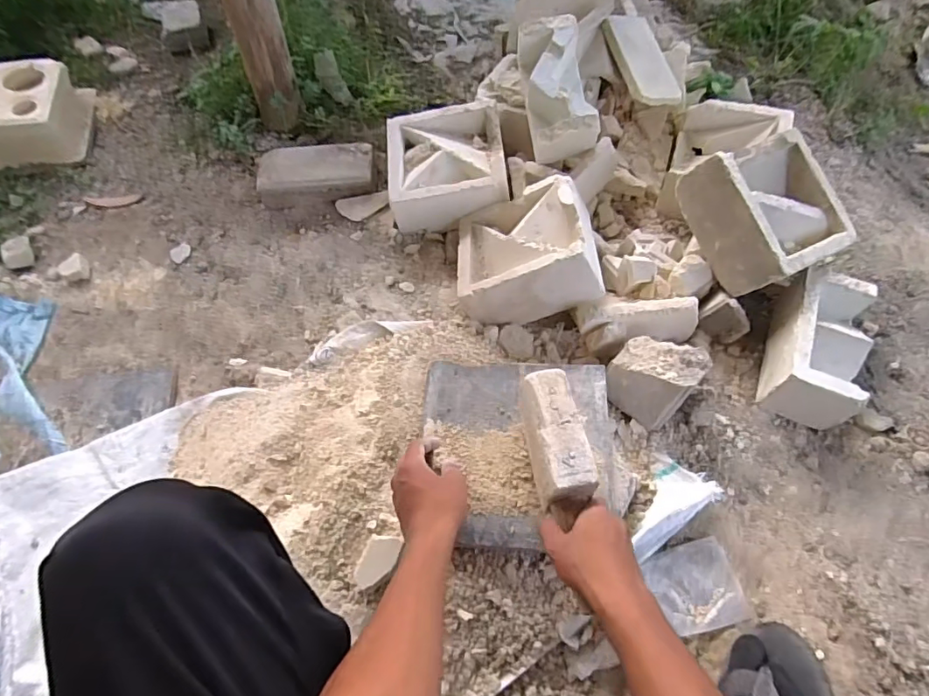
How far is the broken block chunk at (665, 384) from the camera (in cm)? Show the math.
Edges: (704, 346), (638, 423)
Physical size ≈ 14.2 cm
Apparent size = √((704 - 638)² + (423 - 346)²) = 101 px
Focal length ≈ 530 px
Distance = focal length · physical size / apparent size = 530 · 14.2 / 101 = 74.5 cm
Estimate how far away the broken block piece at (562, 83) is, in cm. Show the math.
Edges: (545, 17), (571, 157)
Physical size ≈ 23.9 cm
Apparent size = √((571 - 545)² + (157 - 17)²) = 142 px
Distance = focal length · physical size / apparent size = 530 · 23.9 / 142 = 89.2 cm
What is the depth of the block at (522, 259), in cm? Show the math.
Edges: (532, 184), (532, 322)
Physical size ≈ 22.2 cm
Apparent size = 322 - 184 = 138 px
Distance = focal length · physical size / apparent size = 530 · 22.2 / 138 = 85.3 cm
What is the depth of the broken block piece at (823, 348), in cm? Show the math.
Edges: (815, 267), (815, 429)
Physical size ≈ 23.1 cm
Apparent size = 429 - 267 = 162 px
Distance = focal length · physical size / apparent size = 530 · 23.1 / 162 = 75.6 cm
